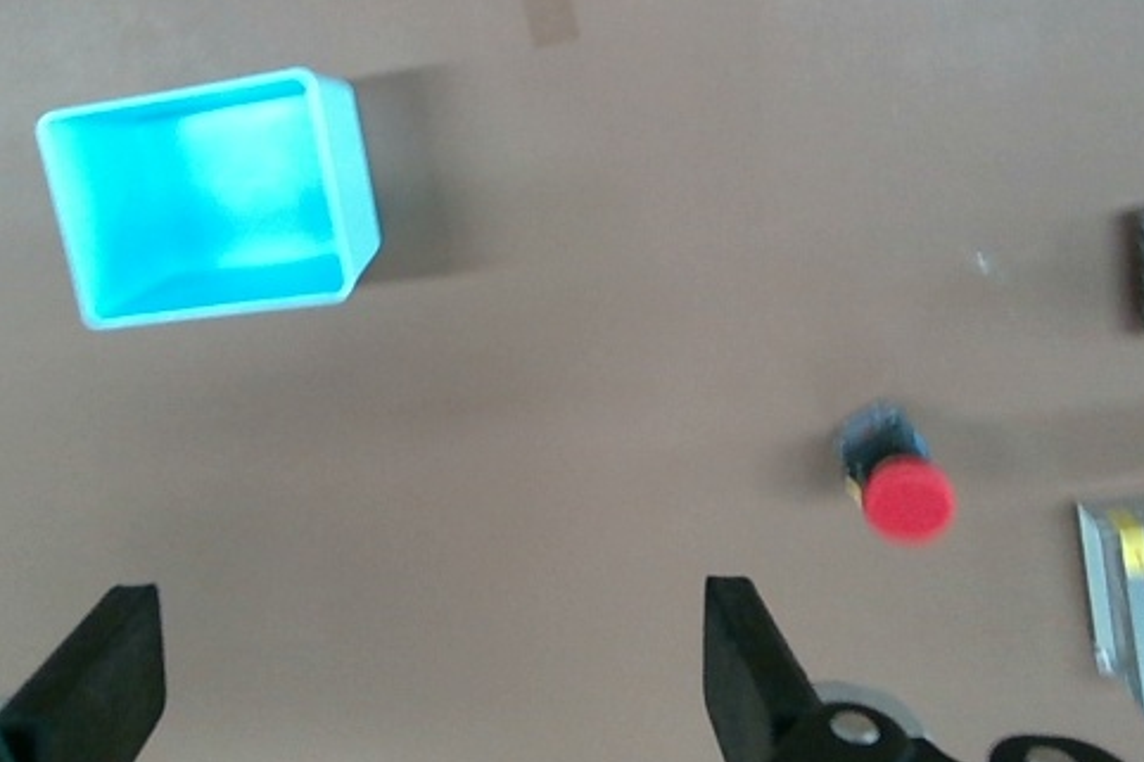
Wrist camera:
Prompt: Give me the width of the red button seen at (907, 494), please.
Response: ~3.7 centimetres

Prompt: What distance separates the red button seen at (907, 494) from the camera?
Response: ~39.6 centimetres

